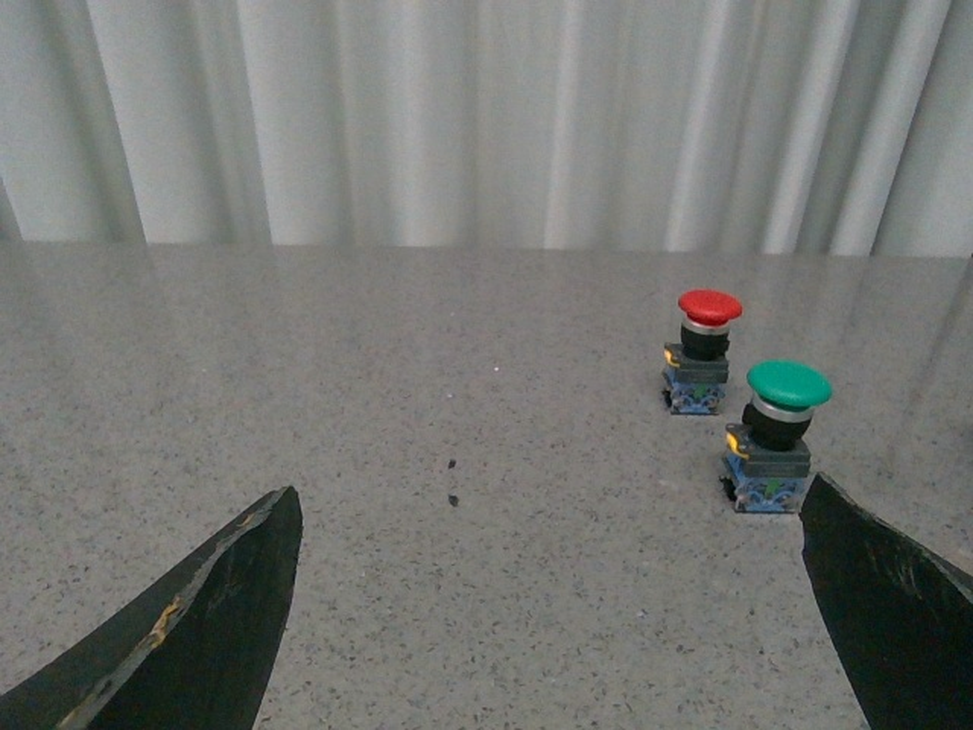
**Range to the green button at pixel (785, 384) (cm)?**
29.4 cm

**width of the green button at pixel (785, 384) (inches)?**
1.4 in

